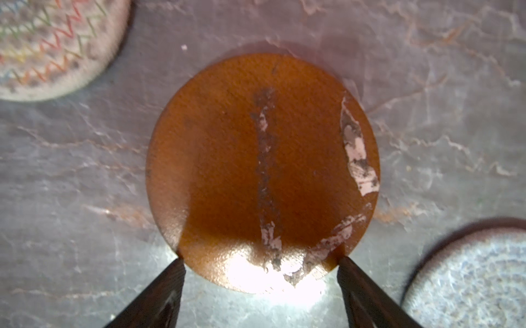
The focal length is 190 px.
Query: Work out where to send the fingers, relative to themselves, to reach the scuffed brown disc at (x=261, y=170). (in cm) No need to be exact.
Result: That's 0 cm to the right, 5 cm up and 1 cm forward.
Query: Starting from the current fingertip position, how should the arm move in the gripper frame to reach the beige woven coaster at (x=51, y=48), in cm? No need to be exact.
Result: 9 cm to the left, 9 cm up and 3 cm forward in the hand's frame.
